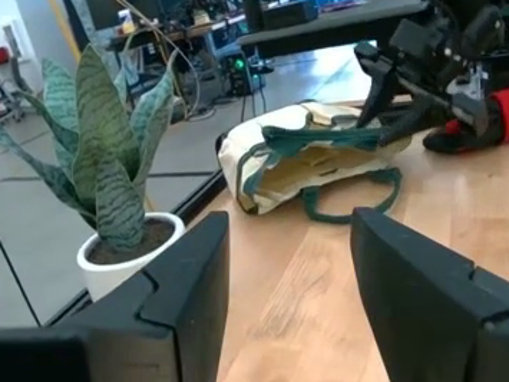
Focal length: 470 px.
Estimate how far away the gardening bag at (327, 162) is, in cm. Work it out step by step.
True size ≈ 22.1 cm
Edges: (218, 150), (397, 171)
Size in the image = √((397 - 218)² + (171 - 150)²) = 180 px
Depth = focal length × true size / size in the image = 470 × 22.1 / 180 = 57.7 cm
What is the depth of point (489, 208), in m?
0.451
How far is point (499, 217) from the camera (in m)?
0.434
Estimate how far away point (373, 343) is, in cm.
32.6
